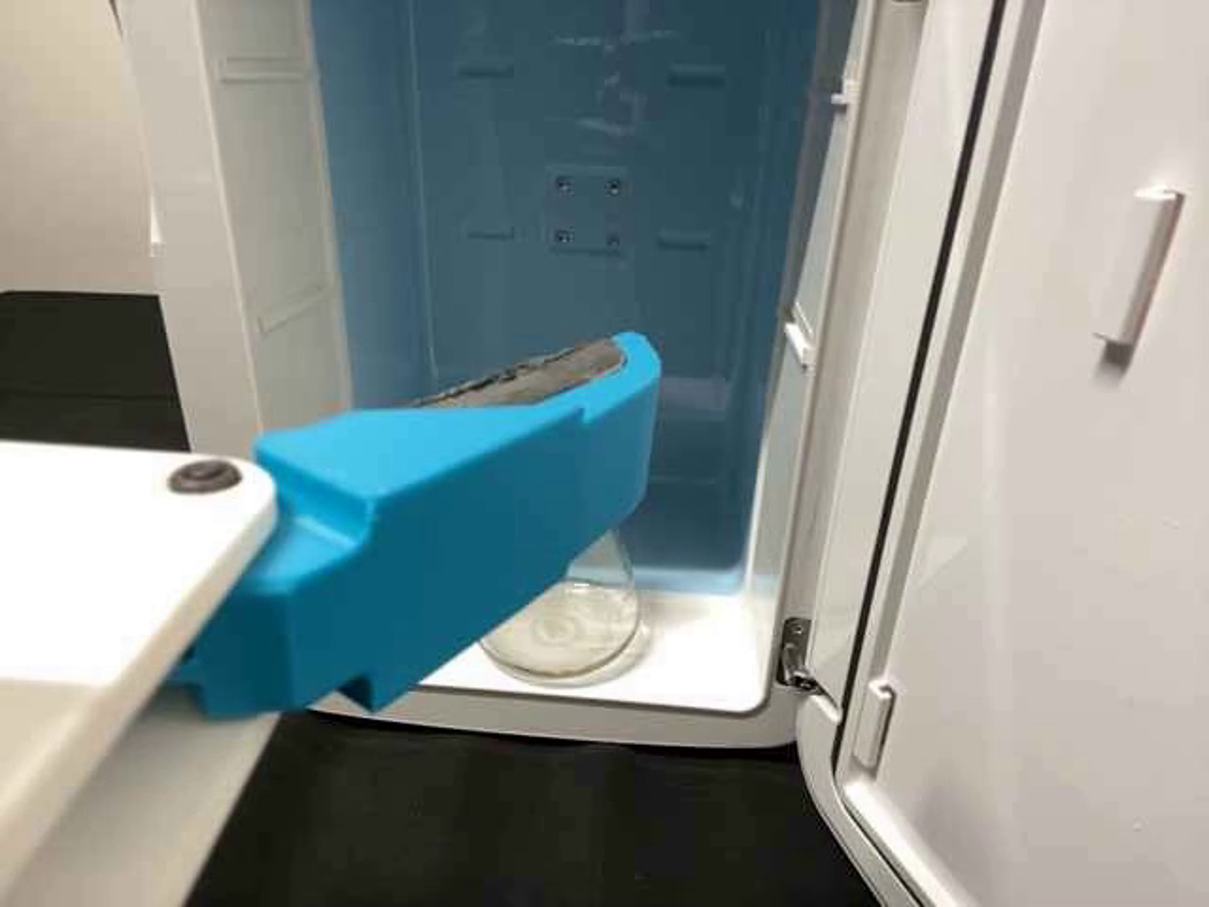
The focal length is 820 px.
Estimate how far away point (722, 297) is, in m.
0.48
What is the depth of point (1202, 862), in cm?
18.5
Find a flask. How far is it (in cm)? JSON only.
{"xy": [569, 633], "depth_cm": 38.5}
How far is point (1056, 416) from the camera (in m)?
0.21
